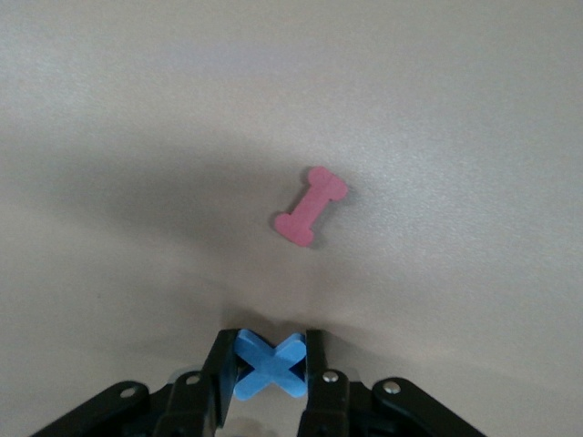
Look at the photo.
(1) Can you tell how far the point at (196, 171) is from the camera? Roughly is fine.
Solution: The distance from the camera to the point at (196, 171) comes out to 6 inches.
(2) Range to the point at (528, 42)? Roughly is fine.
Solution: From the lens, the point at (528, 42) is about 6 inches away.
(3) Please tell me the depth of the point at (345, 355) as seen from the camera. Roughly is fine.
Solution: The photo places the point at (345, 355) at a depth of 6 inches.
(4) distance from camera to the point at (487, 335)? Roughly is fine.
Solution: The z-distance from the camera to the point at (487, 335) is 6 inches.
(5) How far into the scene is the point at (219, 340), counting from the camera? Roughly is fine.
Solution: In camera coordinates, the point at (219, 340) has a depth of 6 inches.
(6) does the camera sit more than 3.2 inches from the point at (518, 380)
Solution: yes
